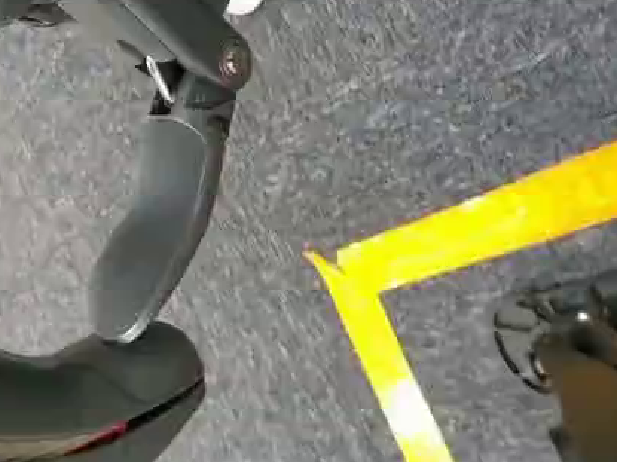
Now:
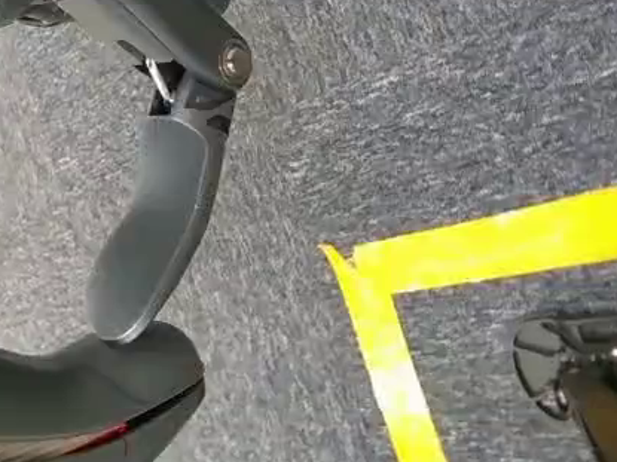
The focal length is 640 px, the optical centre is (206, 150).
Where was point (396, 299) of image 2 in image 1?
[382, 297]
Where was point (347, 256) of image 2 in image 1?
[332, 260]
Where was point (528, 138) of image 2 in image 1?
[481, 127]
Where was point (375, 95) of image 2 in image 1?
[339, 104]
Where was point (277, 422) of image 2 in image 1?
[286, 435]
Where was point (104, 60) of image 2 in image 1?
[90, 99]
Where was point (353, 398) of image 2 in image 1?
[354, 401]
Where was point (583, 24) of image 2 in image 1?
[515, 15]
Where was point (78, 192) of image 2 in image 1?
[75, 231]
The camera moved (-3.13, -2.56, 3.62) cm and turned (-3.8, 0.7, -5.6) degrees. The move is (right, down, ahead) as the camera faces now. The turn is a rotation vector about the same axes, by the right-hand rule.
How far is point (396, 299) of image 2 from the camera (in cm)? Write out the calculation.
Match in image 1: (382, 297)
Lens distortion: small
With the camera's turn undone = (382, 297) rotated by (3.8, -0.7, 5.6) degrees = (358, 268)
Parallax in x = 358 - 396 = -38 px
Pixels from centre = 358 - 206 = 152 px
Depth = (focal length * move right - pixels from centre * move ahead) / parallax = (640 * (-3.13) - 152 * 3.62) / (-38) = (-2003.2 - 550.24) / (-38) = -2553.44 / (-38) = 67.2 cm
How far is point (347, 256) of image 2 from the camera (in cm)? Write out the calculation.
Match in image 1: (332, 260)
Lens distortion: small
With the camera's turn undone = (332, 260) rotated by (3.8, -0.7, 5.6) degrees = (314, 228)
Parallax in x = 314 - 347 = -33 px
Pixels from centre = 314 - 206 = 108 px
Depth = (focal length * move right - pixels from centre * move ahead) / parallax = (640 * (-3.13) - 108 * 3.62) / (-33) = (-2003.2 - 390.96) / (-33) = -2394.16 / (-33) = 72.6 cm
